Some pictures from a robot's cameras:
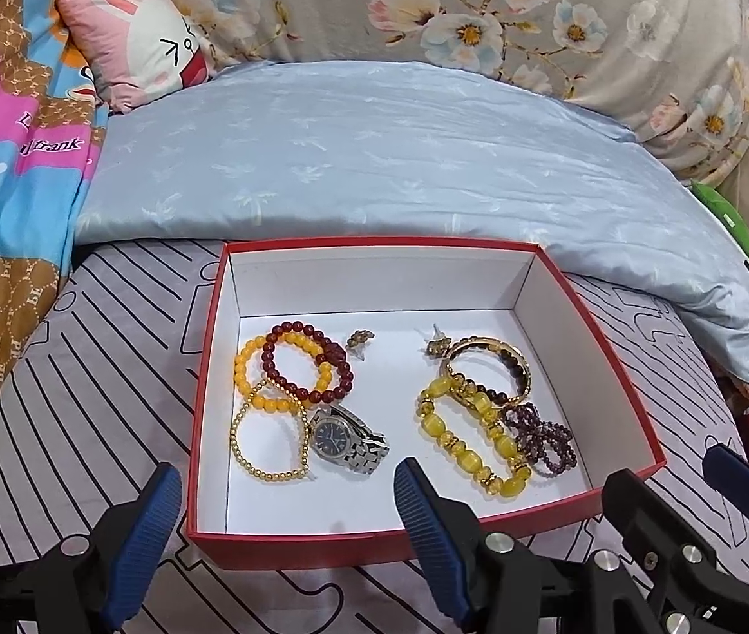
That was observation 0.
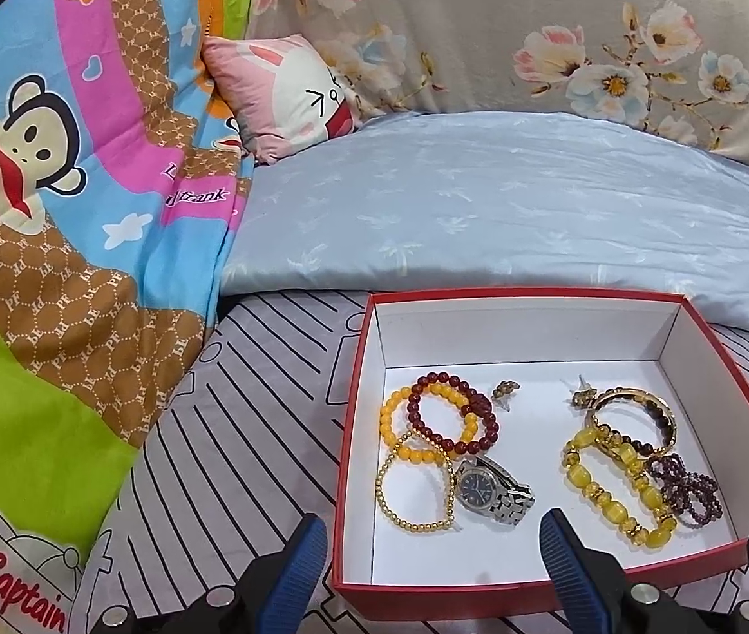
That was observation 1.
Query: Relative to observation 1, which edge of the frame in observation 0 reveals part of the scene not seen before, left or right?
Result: Right.
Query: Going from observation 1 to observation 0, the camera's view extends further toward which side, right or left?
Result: Right.
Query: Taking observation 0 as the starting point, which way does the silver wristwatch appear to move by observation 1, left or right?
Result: Right.
